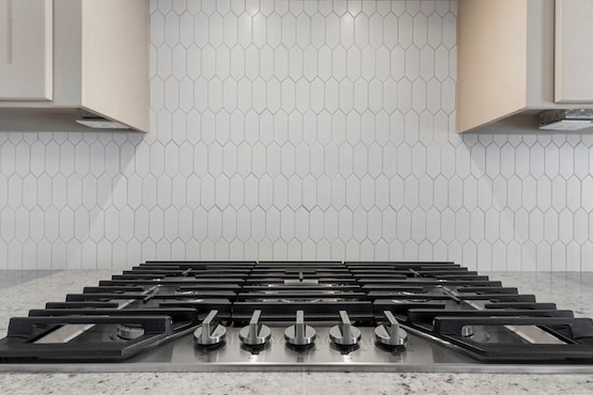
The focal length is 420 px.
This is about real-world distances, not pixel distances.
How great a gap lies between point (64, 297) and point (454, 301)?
2.88ft

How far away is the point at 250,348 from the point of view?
615 mm

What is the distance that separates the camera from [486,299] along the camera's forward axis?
825 millimetres

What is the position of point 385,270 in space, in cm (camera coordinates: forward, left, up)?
(109, -23, -19)

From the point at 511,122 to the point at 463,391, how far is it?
3.19ft

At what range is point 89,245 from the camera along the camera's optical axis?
131 cm

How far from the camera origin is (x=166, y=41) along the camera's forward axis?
4.30 ft

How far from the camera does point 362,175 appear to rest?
1315 mm

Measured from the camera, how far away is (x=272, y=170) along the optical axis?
1316mm

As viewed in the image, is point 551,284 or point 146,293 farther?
point 551,284

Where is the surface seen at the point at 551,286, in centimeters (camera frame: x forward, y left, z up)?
(111, -68, -24)

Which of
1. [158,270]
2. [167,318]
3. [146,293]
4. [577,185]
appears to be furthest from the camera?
[577,185]

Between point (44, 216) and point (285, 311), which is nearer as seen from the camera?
point (285, 311)

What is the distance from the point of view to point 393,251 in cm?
131

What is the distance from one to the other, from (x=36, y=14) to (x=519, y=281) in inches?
53.5

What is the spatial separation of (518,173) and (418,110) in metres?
0.37

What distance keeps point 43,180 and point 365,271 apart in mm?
1019

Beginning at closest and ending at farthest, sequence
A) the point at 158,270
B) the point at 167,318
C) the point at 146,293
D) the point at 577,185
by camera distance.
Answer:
the point at 167,318 → the point at 146,293 → the point at 158,270 → the point at 577,185

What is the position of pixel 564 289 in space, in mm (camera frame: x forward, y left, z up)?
(1067, -689, -237)

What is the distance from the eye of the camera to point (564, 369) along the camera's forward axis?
563mm

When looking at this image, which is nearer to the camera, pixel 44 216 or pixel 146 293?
pixel 146 293

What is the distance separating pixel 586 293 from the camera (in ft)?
3.38

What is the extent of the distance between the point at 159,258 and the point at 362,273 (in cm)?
66
